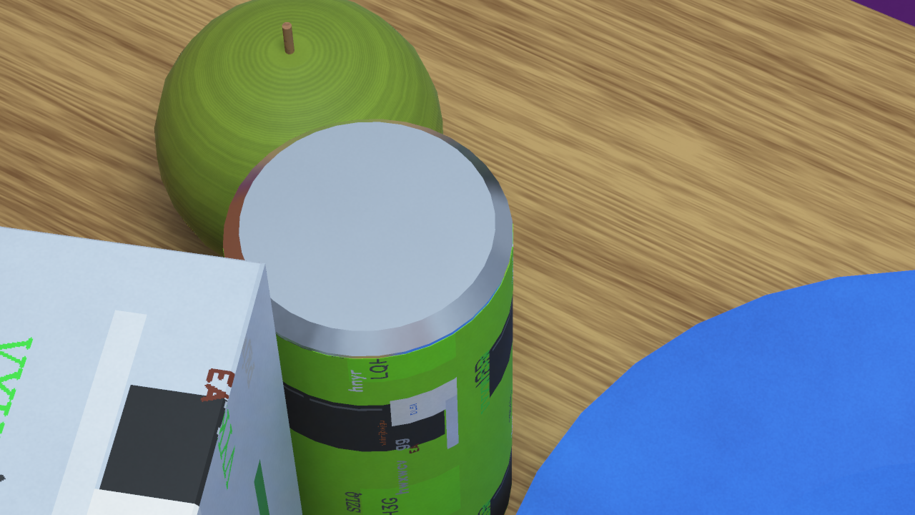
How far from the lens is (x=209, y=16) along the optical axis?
720 mm

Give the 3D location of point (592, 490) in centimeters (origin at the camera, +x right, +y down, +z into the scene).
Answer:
(3.5, 6.1, 60.6)

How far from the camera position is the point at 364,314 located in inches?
20.11

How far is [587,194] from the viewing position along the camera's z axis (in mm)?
679

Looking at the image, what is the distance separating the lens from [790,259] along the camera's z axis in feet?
2.182

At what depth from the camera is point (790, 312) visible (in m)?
0.634

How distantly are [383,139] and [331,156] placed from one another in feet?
0.042

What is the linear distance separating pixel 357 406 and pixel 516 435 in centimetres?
11.5

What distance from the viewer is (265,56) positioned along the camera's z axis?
61.6 cm

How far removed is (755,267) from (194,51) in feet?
0.560

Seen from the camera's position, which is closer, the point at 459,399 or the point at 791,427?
the point at 459,399

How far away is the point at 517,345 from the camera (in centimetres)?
65.0

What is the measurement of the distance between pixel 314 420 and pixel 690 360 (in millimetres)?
131

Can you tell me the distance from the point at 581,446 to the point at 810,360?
6.9 cm

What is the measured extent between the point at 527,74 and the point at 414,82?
8.5 cm

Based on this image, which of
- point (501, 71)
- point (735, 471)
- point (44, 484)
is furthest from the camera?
point (501, 71)

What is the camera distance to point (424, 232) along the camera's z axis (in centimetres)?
52.3

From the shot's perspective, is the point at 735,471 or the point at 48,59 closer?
the point at 735,471

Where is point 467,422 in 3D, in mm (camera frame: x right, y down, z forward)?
(2, 39, 549)

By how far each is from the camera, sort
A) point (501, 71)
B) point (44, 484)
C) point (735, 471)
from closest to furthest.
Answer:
point (44, 484), point (735, 471), point (501, 71)

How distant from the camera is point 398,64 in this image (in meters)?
0.626

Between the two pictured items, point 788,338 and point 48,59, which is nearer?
point 788,338

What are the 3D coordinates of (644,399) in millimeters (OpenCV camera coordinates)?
(50, 38, 619)
